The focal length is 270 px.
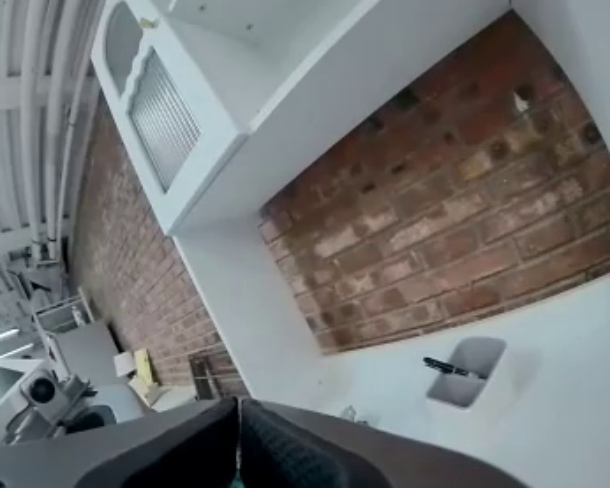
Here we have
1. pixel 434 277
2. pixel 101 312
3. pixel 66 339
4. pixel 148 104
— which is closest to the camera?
pixel 148 104

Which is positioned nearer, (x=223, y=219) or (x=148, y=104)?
(x=148, y=104)

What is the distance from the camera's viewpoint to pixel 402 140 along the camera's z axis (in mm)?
538

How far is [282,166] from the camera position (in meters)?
0.510

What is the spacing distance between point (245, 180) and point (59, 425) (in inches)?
17.70

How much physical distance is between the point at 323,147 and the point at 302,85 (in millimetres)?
226

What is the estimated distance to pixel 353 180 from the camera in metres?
0.612

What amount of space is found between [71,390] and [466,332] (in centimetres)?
57.7

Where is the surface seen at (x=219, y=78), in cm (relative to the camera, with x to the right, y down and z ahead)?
(-12.0, -25.9, 36.6)

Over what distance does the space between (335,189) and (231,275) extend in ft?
1.033

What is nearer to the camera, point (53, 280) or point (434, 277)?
point (434, 277)

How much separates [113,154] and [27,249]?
299.9 centimetres

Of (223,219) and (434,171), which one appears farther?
(223,219)

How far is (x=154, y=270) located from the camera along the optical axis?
4.119 feet

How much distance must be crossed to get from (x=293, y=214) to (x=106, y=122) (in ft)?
4.445

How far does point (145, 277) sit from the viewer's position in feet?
4.391

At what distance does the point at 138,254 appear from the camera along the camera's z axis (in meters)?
1.323

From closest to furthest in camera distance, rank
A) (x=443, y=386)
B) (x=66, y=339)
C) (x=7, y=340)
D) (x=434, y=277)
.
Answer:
(x=443, y=386) → (x=434, y=277) → (x=66, y=339) → (x=7, y=340)

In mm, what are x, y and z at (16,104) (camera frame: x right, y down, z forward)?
(-1559, -882, 887)

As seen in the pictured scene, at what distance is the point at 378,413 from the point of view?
17.92 inches

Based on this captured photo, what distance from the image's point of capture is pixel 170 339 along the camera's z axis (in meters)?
1.353

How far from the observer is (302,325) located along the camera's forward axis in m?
0.671

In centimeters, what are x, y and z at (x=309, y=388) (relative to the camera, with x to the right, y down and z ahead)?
(2.2, 34.9, 59.7)
